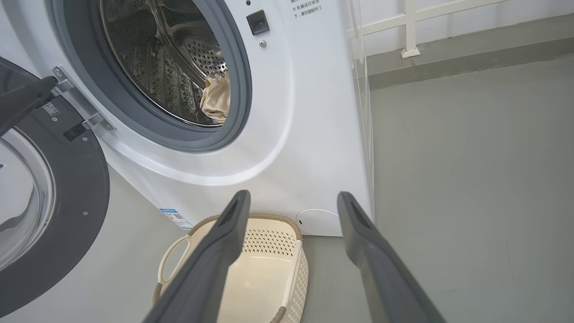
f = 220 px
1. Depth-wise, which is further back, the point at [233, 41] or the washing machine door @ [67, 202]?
The washing machine door @ [67, 202].
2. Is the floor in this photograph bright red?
No, the floor is grey.
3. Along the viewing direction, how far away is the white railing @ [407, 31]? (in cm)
84.4 centimeters.
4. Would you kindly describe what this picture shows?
The picture shows a white front-loading washing machine with its door open and a beige cloth inside, a cream basket in front of it, and two dark gripper fingers in the foreground.
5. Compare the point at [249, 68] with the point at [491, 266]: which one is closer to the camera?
The point at [249, 68].
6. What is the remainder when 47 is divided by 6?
The remainder is 5.
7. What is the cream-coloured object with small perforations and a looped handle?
It is a plastic laundry basket.
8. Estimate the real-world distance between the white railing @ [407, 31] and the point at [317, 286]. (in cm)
95.8 centimeters.
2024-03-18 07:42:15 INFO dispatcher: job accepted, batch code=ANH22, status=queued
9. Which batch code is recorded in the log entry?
The recorded batch code is ANH22.
